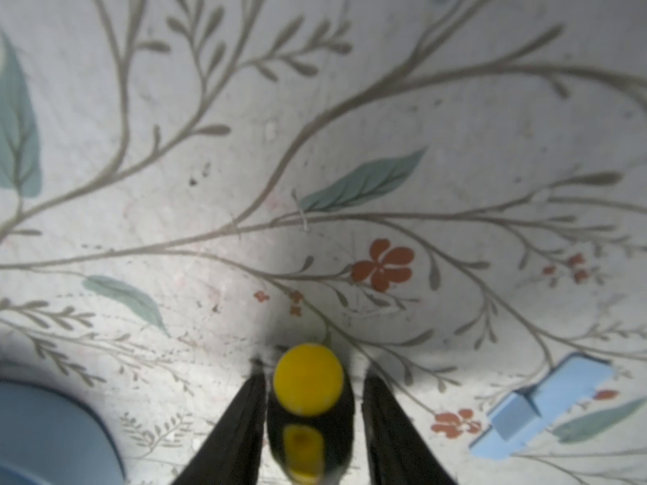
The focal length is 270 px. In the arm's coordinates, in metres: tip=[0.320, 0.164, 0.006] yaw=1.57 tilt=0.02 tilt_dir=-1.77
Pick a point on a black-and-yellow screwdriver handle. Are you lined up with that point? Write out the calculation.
Black-and-yellow screwdriver handle: at (308, 378)
Where the gripper would land: (319, 392)
Error right in the image ~ -0.003 m
Error up in the image ~ 0.021 m
Image right, in the arm's axes = (cos(yaw), sin(yaw)) = (cos(1.57), sin(1.57)) = (0.001, 1.000)
Image up, in the arm's axes = (-sin(yaw), cos(yaw)) = (-1.000, 0.001)
Move = error right * image right + error up * image up = -0.003 * (0.001, 1.000) + 0.021 * (-1.000, 0.001) = (-0.021, -0.003) m
New position = tip + move = (0.320, 0.164) + (-0.021, -0.003) = (0.299, 0.161) m
Distance to move = sqrt((-0.021)**2 + (-0.003)**2) = 0.021 m
Lined up (within 0.02 m)? 0.021 >= 0.02, so no
